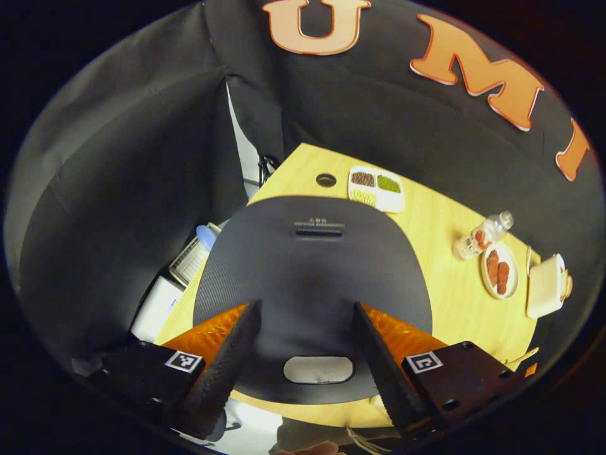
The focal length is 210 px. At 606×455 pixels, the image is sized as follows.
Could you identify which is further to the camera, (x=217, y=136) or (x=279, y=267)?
(x=217, y=136)

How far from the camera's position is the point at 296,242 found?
0.212 metres

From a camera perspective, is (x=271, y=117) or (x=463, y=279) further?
(x=271, y=117)

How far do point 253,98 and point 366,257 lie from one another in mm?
851

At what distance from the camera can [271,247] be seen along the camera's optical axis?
0.206m

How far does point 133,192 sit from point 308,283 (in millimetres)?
664

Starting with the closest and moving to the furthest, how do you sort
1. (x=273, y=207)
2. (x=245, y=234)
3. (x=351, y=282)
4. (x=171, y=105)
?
(x=351, y=282), (x=245, y=234), (x=273, y=207), (x=171, y=105)

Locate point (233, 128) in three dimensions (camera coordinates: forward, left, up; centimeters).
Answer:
(83.9, 34.2, 55.1)

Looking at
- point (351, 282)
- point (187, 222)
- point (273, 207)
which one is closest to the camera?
point (351, 282)

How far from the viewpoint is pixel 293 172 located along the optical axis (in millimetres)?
545

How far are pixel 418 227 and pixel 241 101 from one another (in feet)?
2.840

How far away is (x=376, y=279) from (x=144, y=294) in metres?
1.035

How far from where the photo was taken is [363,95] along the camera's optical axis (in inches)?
17.30

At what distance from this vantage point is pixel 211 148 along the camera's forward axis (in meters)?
0.788

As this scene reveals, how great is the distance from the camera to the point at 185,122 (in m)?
0.548

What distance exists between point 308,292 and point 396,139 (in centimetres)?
57.8

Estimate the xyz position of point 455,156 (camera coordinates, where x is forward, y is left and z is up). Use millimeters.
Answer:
(436, -449, 242)

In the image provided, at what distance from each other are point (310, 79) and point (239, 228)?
1.937 feet

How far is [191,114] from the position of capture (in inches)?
21.61

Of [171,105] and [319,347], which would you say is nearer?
[319,347]

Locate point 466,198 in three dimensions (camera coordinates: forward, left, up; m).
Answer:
(0.523, -0.563, 0.116)

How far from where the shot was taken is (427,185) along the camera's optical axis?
23.17 inches

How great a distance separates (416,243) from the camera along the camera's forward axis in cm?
42.7
